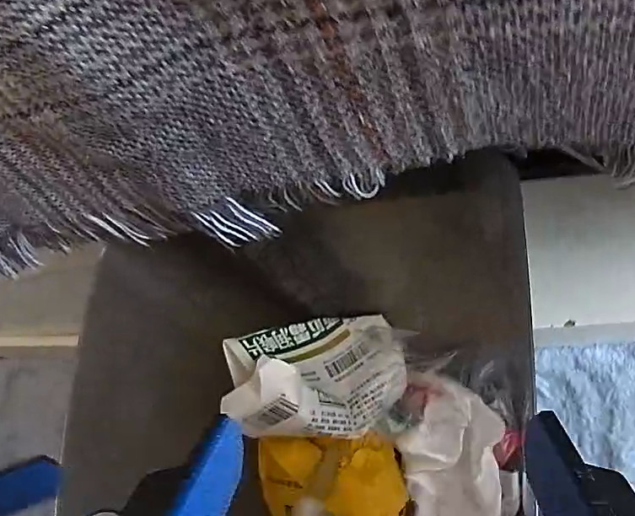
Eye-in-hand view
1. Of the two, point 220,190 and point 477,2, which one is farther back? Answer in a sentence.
Seen from the camera, of point 220,190 and point 477,2 the further one is point 220,190.
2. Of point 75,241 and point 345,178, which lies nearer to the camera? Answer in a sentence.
Of the two, point 75,241 and point 345,178, the one nearest the camera is point 345,178.
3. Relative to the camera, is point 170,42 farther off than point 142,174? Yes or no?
no
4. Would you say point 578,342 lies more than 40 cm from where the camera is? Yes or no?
no
